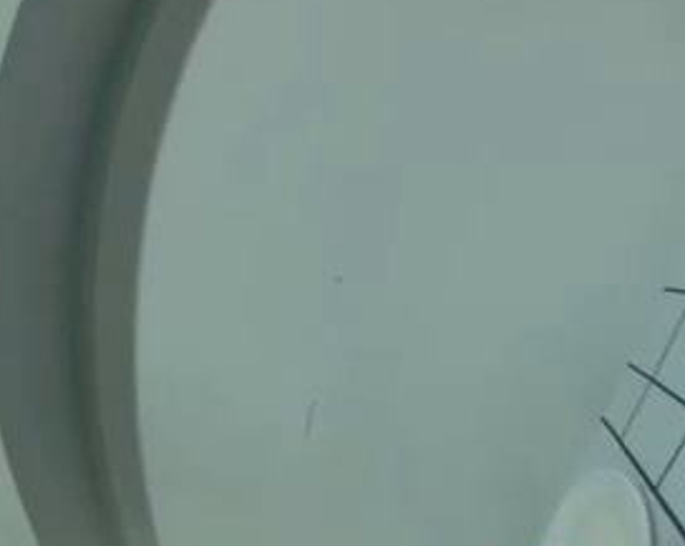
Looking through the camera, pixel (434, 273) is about 14.1 inches away.
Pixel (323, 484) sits 17.4 inches from the camera.
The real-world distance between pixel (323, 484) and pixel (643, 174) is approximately 19.1 inches.
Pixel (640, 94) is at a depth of 10.8 inches.
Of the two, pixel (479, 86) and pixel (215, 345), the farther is pixel (215, 345).
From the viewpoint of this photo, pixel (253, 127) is 16.6 inches away.
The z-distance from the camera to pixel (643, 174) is 10.8 inches.
